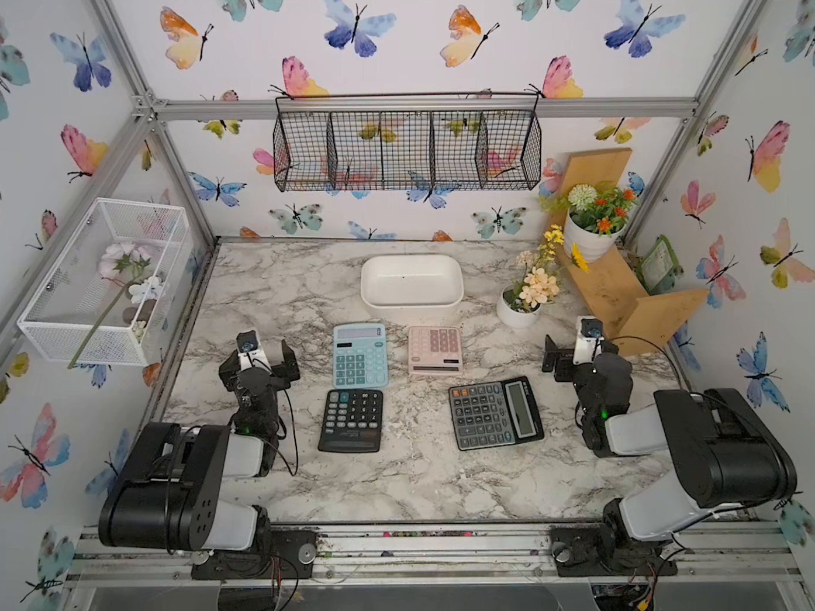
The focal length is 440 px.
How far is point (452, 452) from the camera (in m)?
0.868
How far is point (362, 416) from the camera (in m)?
0.887
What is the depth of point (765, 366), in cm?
80.6
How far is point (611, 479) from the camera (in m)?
0.838
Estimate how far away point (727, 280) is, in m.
0.901
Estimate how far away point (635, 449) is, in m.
0.639
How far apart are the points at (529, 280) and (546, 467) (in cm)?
36.6
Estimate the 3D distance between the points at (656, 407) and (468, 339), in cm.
51.4
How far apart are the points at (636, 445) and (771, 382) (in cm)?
37.2
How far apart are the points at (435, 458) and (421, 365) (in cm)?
19.1
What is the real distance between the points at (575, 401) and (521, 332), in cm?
19.1
